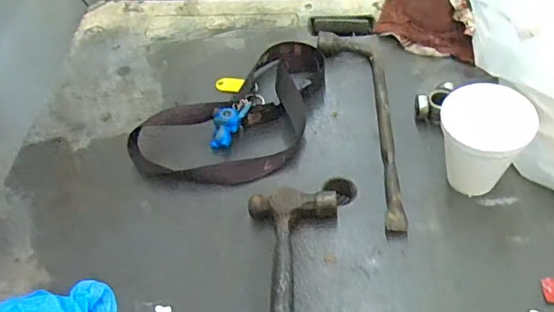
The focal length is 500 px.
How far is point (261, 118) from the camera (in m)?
0.56
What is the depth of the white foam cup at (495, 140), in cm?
47.5
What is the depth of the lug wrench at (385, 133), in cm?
55.6
